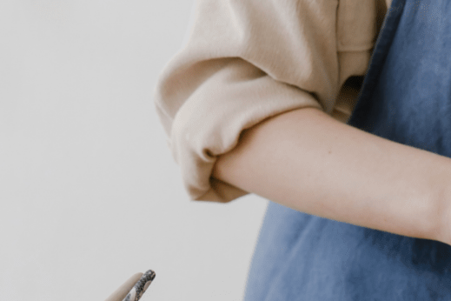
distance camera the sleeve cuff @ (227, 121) 82.8 cm from the camera.
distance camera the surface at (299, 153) 81.4 cm from the camera.
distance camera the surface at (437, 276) 94.2 cm from the camera.
